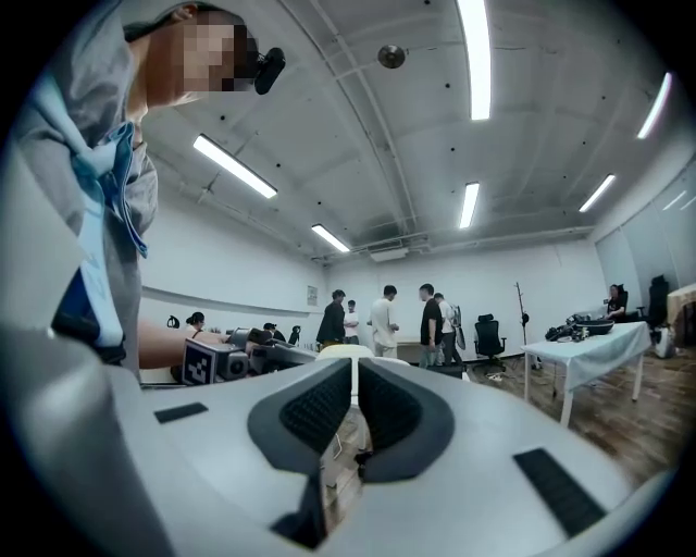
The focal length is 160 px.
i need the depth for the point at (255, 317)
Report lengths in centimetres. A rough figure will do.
approximately 298 cm
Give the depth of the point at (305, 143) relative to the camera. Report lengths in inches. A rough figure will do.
approximately 72 in
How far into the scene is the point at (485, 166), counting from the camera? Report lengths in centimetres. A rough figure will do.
approximately 212 cm
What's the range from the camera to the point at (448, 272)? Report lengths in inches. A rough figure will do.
approximately 144 in
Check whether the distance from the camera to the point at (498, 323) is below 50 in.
nope
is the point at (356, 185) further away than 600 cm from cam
nope
